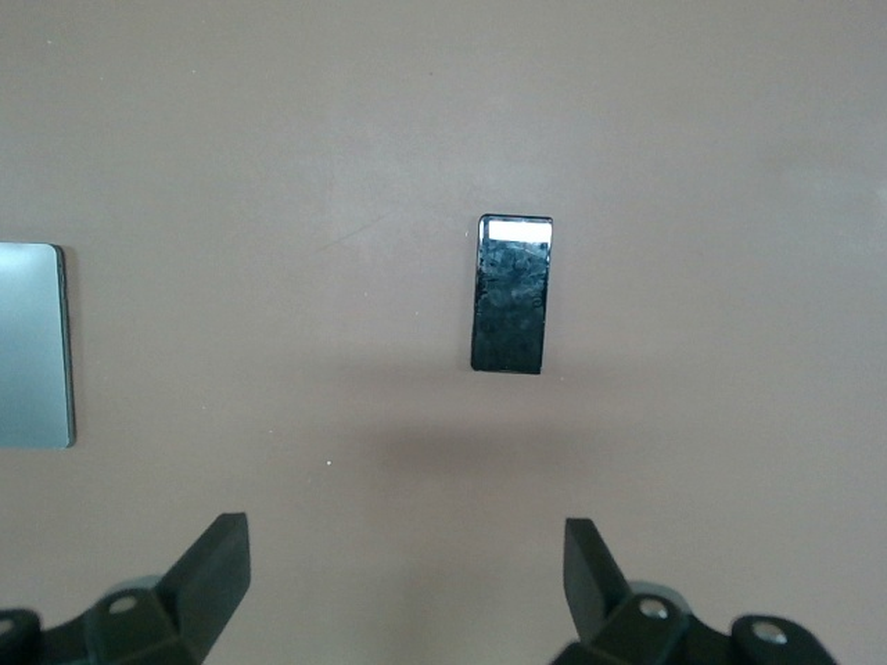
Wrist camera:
<question>In the picture from the camera on the wrist, what's the up/down difference between the phone seen at (513,243) and the gripper's direction line?</question>
<answer>I'd say 11 cm up.</answer>
<question>the depth at the phone seen at (513,243)?</question>
<answer>Roughly 53 cm.</answer>
<question>side-to-side offset of the phone seen at (513,243) from fingertips</question>
<answer>It comes to 8 cm right.</answer>
